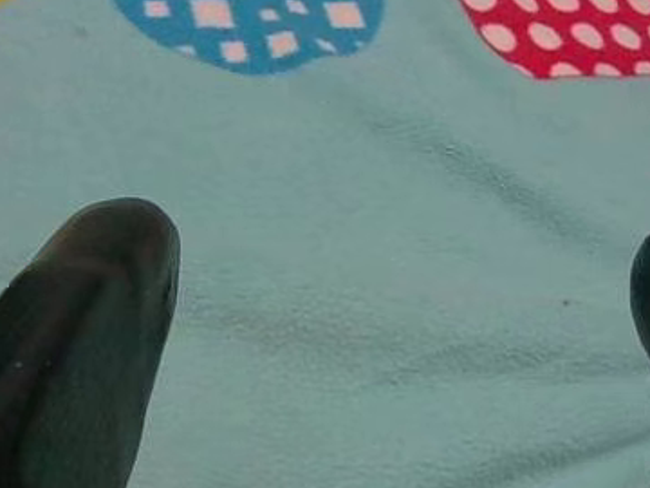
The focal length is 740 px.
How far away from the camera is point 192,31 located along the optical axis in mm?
307

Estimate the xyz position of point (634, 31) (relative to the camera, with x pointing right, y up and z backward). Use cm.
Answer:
(17.2, 11.8, -39.3)

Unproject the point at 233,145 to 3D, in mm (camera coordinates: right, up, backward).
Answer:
(-34, 37, -278)

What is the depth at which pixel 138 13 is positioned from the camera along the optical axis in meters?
0.305

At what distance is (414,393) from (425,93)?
0.141 m

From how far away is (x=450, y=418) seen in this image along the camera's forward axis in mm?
236

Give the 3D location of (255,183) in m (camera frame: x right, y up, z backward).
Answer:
(-0.025, 0.022, -0.271)

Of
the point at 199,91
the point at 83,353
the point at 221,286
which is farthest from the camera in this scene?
the point at 199,91

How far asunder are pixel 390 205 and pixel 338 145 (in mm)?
33

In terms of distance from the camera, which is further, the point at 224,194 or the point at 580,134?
the point at 580,134

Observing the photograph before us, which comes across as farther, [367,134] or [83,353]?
[367,134]

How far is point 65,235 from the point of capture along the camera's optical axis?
0.291 ft

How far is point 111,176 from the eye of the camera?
0.848 feet

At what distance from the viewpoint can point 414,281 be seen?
10.34 inches

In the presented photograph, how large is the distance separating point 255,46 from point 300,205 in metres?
0.084

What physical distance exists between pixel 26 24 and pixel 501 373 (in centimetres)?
22.2

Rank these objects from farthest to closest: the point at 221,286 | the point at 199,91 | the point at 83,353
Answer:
the point at 199,91 > the point at 221,286 > the point at 83,353

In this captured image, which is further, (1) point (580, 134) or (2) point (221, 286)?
(1) point (580, 134)

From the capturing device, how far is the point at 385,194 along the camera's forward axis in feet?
0.924

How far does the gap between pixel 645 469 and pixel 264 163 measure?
170 mm

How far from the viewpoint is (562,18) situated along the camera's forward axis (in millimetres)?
381

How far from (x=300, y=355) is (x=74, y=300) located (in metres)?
0.167

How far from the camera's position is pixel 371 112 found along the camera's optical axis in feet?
0.999
